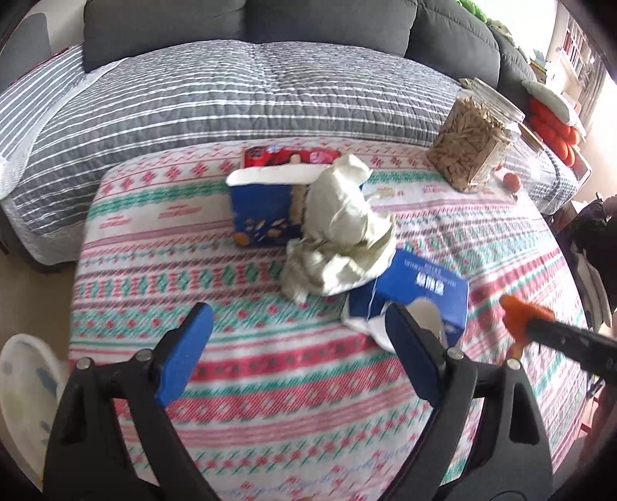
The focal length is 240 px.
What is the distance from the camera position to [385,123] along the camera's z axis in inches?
11.40

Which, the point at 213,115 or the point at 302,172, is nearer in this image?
the point at 302,172

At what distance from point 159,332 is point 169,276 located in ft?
0.15

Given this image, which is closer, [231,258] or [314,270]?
[314,270]

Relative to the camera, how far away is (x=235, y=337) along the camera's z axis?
0.480 feet

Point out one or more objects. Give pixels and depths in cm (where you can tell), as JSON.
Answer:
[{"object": "peel", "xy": [519, 314]}, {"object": "white bin", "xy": [23, 393]}, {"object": "blue box", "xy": [420, 293], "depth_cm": 15.8}]

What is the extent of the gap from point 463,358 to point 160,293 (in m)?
0.19

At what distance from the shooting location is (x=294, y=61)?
37.4cm

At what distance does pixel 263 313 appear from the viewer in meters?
0.16

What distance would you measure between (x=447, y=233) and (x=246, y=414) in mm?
247

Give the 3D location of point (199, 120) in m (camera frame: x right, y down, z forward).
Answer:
(-0.117, -0.145, 0.237)

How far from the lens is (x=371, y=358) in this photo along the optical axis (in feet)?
0.48

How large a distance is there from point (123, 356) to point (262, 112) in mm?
286

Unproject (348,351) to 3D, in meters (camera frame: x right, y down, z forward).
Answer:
(0.034, 0.076, 0.150)

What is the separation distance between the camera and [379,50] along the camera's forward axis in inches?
21.87

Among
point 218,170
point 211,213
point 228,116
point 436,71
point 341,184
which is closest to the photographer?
point 341,184

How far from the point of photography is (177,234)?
0.18 metres

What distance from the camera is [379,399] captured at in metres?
0.13
